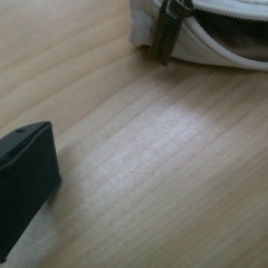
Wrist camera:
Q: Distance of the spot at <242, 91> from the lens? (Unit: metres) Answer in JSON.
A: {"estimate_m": 0.108}
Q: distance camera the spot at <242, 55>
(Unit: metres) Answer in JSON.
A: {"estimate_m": 0.098}
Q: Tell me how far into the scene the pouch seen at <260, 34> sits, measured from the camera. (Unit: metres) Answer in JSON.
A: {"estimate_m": 0.101}
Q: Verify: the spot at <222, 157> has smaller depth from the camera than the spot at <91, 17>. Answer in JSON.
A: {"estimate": true}
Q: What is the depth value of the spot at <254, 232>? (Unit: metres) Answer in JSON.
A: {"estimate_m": 0.084}
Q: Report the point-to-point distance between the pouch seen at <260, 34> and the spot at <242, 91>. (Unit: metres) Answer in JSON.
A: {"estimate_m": 0.026}
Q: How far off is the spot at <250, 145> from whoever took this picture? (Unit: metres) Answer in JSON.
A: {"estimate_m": 0.097}
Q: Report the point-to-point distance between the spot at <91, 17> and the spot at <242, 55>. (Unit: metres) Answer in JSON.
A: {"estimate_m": 0.081}
